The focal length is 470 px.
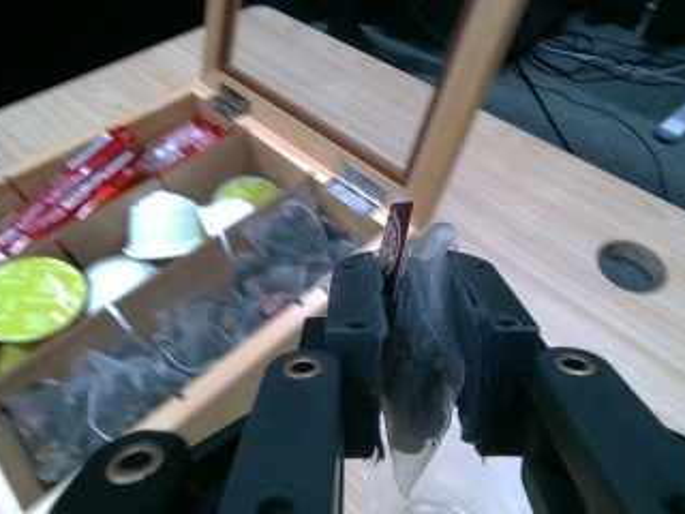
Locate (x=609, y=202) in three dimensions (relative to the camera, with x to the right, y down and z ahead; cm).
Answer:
(22.2, -4.5, 37.3)

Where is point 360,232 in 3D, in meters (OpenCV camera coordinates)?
(0.012, -0.015, 0.285)

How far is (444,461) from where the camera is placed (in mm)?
257

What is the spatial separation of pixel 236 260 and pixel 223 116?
0.12m

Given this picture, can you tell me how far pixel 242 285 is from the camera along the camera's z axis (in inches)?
11.35

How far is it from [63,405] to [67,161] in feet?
0.58

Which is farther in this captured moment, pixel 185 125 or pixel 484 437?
pixel 185 125

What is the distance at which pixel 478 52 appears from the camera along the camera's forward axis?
0.712 feet

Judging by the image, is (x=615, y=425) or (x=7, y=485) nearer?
(x=615, y=425)

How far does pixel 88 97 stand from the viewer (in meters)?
0.50

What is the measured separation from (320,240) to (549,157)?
9.98 inches

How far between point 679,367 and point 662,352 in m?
0.01

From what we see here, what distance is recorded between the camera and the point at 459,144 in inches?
9.65

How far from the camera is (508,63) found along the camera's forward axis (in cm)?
170.2

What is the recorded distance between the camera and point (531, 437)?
0.07 meters

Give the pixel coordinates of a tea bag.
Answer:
(420, 343)

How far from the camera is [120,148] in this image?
32.3cm

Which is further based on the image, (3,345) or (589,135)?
(589,135)
